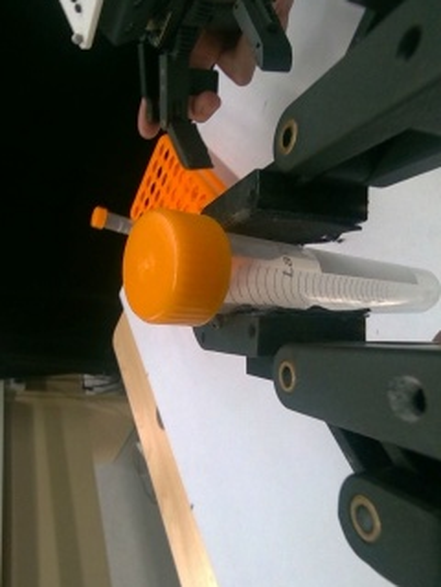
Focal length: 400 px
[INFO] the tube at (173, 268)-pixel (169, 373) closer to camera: The tube at (173, 268).
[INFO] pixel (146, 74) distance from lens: 0.31 metres.
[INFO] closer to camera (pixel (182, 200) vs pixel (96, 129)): Pixel (182, 200).
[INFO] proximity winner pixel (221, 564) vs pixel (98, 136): Pixel (221, 564).
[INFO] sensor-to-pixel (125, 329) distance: 0.70 metres.
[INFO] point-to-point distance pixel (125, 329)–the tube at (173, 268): 0.64 metres.
